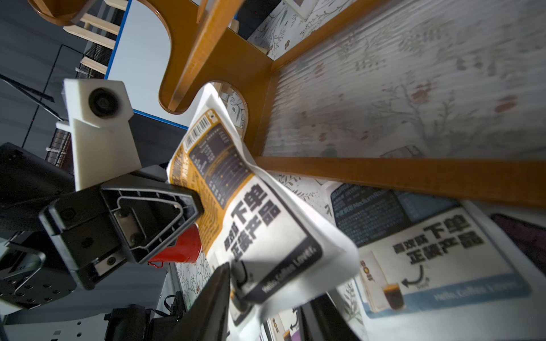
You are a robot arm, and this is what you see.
| the pouch at column 257, row 212 alignment move from the gripper's centerline | 0.4 cm left, then 3.9 cm up |
